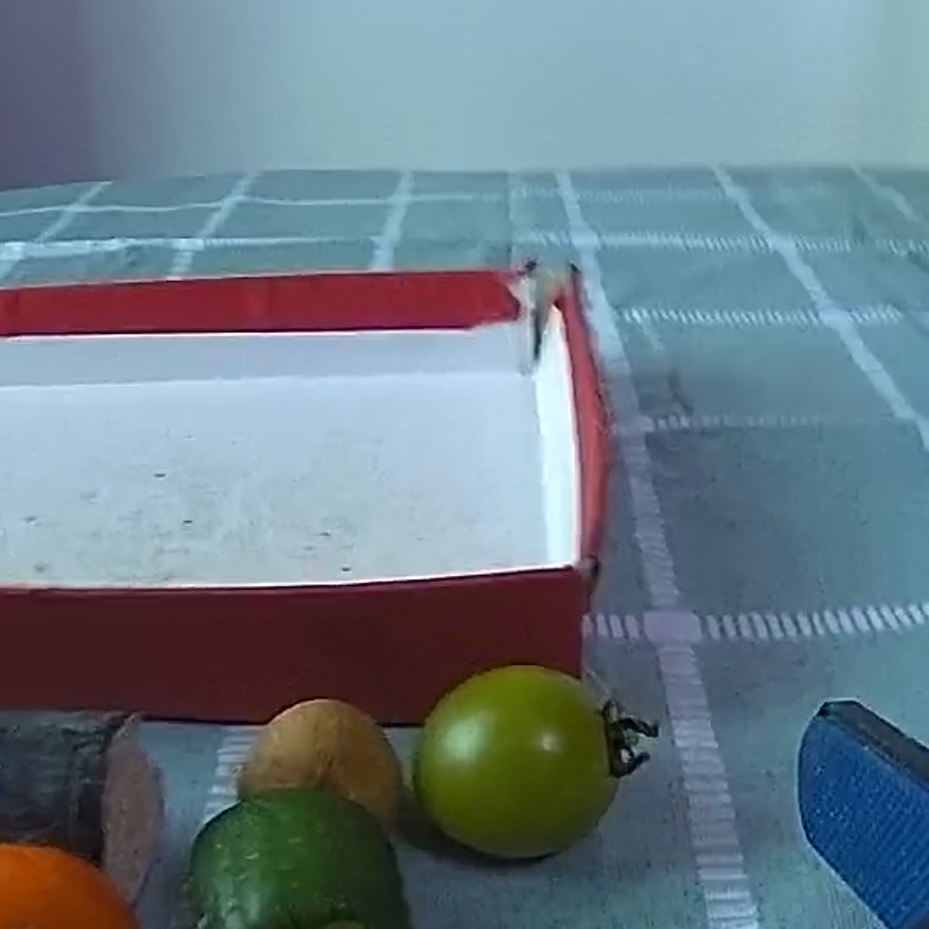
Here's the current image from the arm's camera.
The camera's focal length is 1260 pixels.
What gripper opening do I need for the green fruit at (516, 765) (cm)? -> 3.3 centimeters
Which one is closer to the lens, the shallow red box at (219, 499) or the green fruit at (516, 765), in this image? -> the green fruit
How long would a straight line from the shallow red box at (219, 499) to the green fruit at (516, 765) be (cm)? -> 16.4 centimeters
